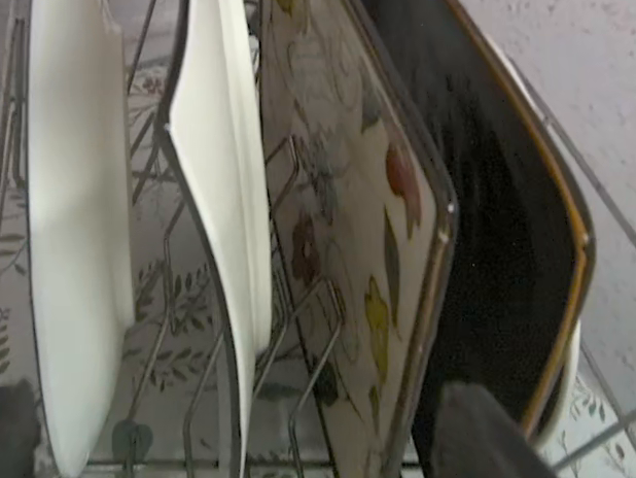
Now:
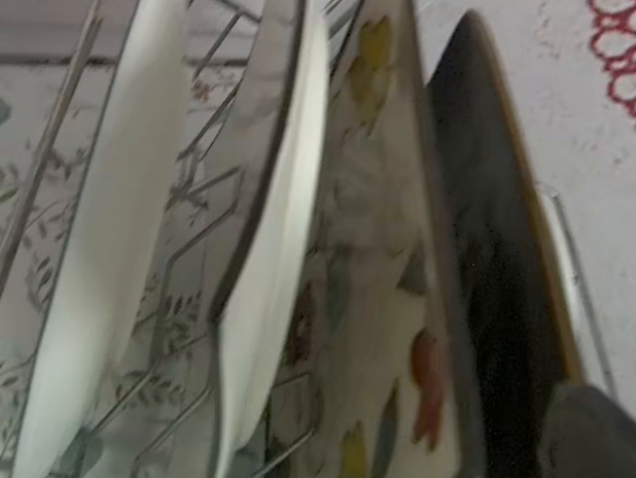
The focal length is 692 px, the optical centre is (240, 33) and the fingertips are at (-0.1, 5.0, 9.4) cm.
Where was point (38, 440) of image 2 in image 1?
[67, 424]
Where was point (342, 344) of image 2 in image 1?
[340, 230]
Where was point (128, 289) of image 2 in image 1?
[115, 265]
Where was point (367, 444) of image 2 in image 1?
[382, 290]
